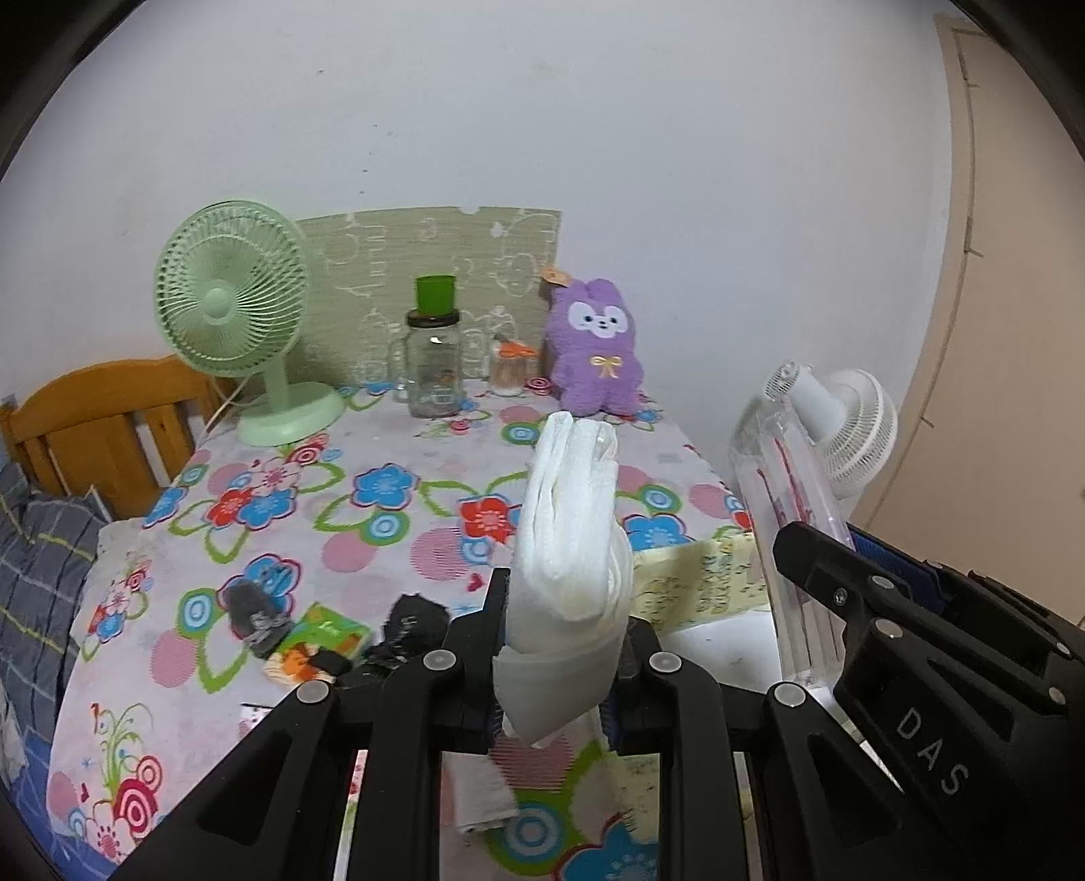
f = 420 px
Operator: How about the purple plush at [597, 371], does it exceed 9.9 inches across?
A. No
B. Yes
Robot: A.
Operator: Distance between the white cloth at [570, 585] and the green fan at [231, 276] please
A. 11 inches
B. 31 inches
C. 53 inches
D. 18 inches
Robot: D.
